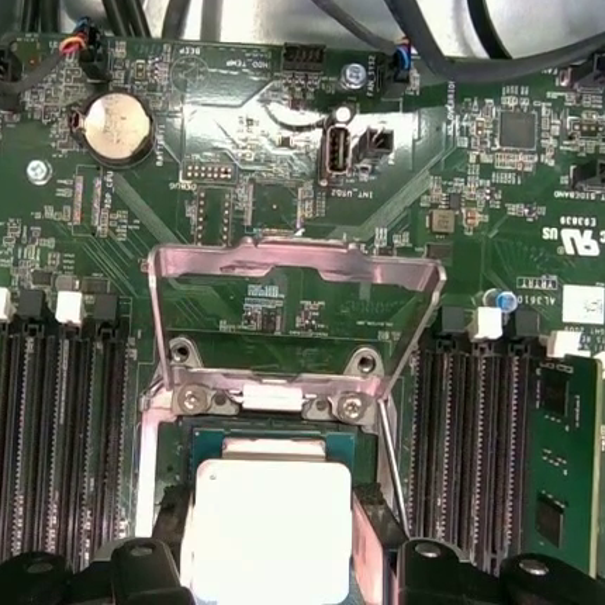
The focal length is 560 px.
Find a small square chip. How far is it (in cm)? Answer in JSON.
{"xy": [515, 125], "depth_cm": 17.1}
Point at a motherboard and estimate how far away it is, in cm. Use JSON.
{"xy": [303, 211], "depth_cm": 17.0}
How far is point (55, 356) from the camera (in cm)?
16.3
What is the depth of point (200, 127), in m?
0.171
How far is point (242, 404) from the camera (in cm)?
16.1
